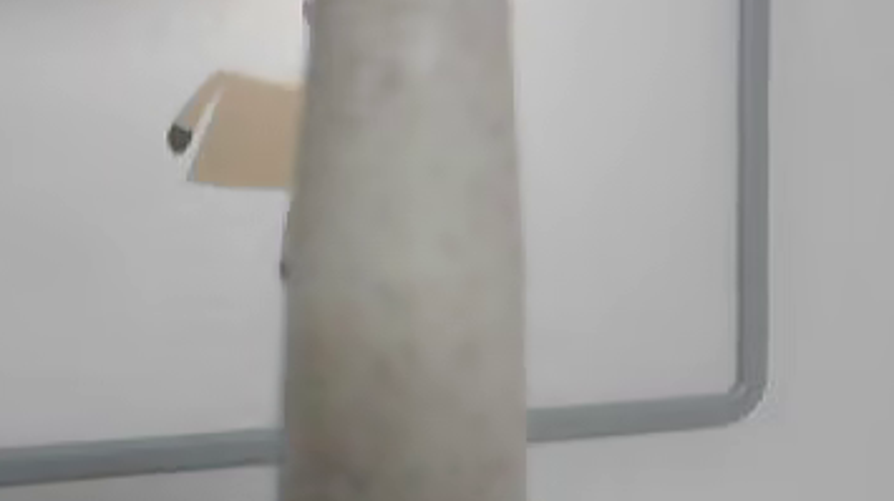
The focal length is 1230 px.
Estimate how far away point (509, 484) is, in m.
0.092
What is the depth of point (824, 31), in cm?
30.2
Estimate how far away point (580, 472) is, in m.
0.303
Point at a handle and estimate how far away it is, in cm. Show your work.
Position in the image: (401, 310)
Edges: (288, 315), (525, 315)
Apparent span = 525 - 288 = 237 px
Physical span: about 1.8 cm
Distance from the camera = focal length * physical span / apparent span = 1230 * 1.8 / 237 = 9.3 cm
